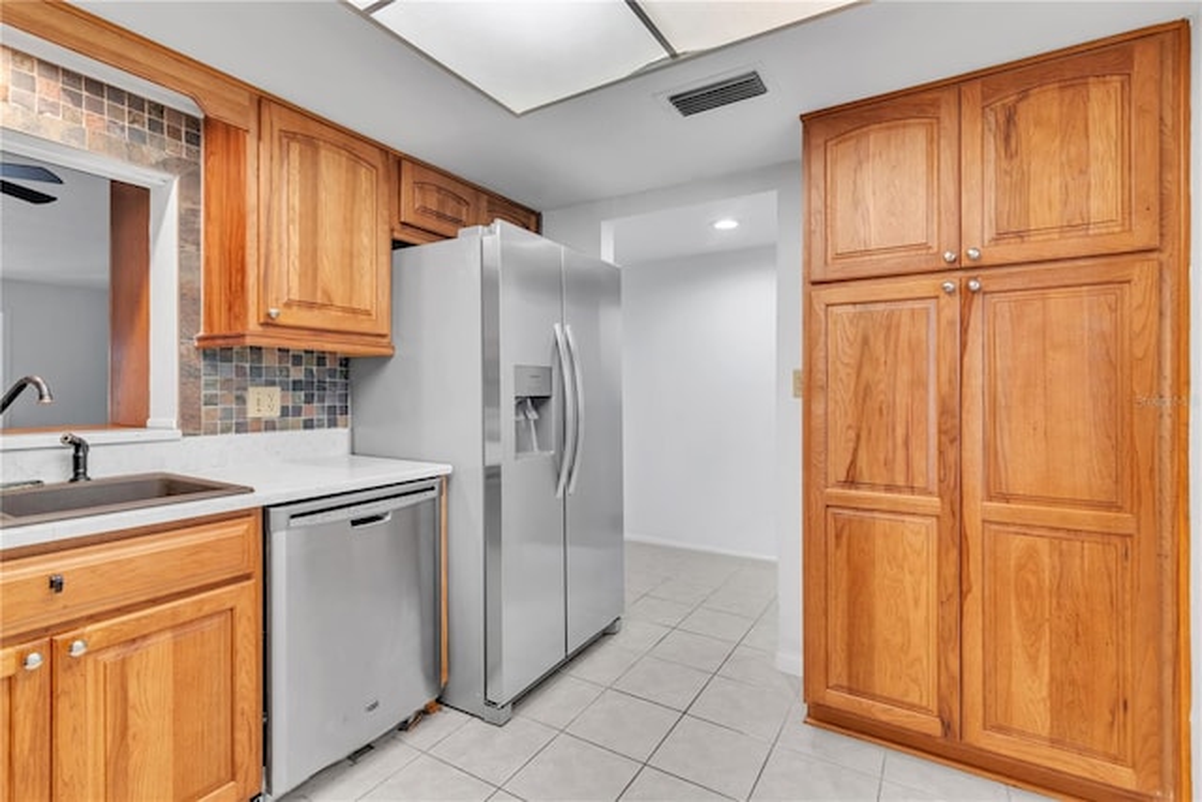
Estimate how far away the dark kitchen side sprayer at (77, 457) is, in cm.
170.0
